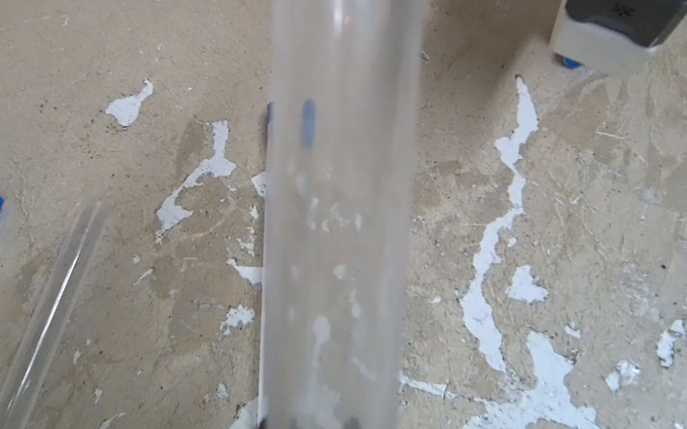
direct distance the spot at pixel (639, 90)–the spot at pixel (149, 84) (millimetres): 266
nearer the camera, the spot at pixel (544, 323) or the spot at pixel (149, 84): spot at pixel (544, 323)
depth of the spot at pixel (95, 178) (millimetres): 268
measured depth of the spot at pixel (505, 39) (millimetres): 287
